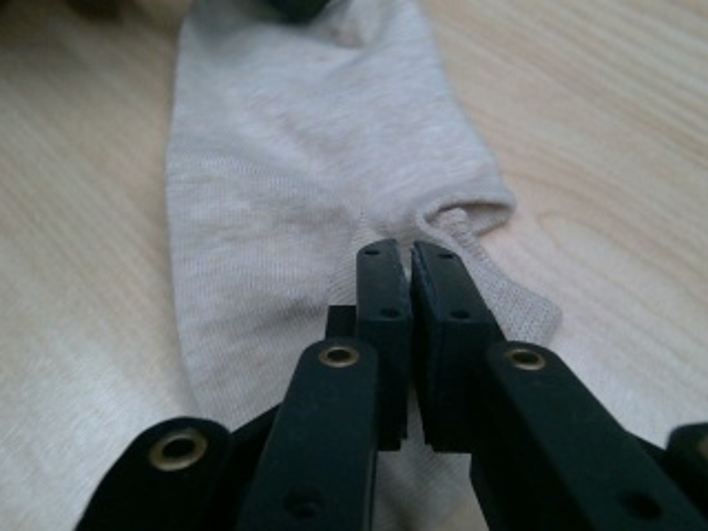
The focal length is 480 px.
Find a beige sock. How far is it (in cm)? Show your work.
Location: (328, 158)
Endpoints: (171, 227), (480, 142)
Size in the image = sqrt((480 - 171)^2 + (227 - 142)^2) = 320 px
True size ≈ 7.7 cm
Depth = focal length * true size / size in the image = 480 * 7.7 / 320 = 11.6 cm
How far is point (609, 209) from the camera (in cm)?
12.7
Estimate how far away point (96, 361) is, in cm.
10.9
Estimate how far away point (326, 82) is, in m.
0.135
